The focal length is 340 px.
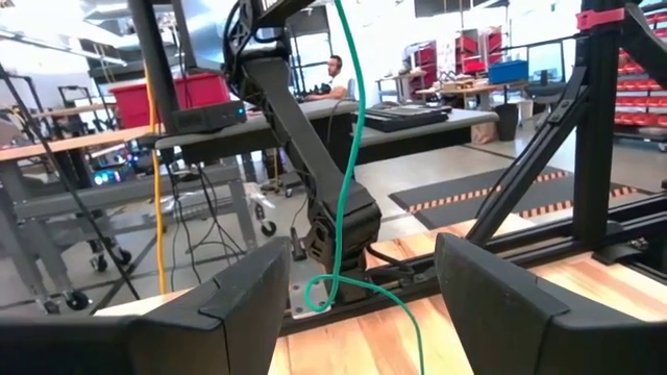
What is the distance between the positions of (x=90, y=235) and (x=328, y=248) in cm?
232.3

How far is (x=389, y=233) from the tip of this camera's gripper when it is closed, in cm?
221.3

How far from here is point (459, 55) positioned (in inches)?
188.86

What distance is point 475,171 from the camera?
3220 mm

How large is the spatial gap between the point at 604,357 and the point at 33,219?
2486 millimetres

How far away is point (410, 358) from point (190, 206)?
6.316ft

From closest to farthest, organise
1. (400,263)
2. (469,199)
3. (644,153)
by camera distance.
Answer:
(400,263) < (469,199) < (644,153)

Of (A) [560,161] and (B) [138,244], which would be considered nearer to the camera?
(B) [138,244]

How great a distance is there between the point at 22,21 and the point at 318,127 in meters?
5.398

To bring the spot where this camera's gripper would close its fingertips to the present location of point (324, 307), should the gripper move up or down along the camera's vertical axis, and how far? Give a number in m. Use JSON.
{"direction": "down", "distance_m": 0.130}

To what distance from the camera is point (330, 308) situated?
1.434 ft

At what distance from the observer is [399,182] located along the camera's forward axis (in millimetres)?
3253

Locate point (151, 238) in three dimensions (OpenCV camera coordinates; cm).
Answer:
(-159.7, 40.9, 290.3)

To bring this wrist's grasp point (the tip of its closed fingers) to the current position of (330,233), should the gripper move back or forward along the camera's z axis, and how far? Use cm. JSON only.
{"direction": "forward", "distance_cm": 28.8}

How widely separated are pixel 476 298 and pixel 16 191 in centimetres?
244.5

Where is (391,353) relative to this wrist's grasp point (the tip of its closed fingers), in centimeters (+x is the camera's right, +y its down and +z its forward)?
(5.1, 16.1, 26.2)

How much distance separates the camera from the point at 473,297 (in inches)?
3.24

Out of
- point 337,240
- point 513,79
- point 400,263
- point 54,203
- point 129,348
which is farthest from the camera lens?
point 513,79

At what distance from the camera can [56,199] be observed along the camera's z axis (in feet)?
5.945

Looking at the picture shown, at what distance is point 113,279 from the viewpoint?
227.4 centimetres

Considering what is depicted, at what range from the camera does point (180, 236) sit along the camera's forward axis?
2836mm

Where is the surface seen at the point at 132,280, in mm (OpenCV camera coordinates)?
(-1380, 611, 2271)

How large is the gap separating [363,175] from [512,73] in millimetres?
2075

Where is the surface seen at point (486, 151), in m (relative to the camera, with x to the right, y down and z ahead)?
(1.693, -0.443, 3.800)

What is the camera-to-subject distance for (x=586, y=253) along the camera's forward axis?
0.483 m

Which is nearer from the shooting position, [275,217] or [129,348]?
[129,348]

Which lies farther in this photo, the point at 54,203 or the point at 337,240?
the point at 54,203
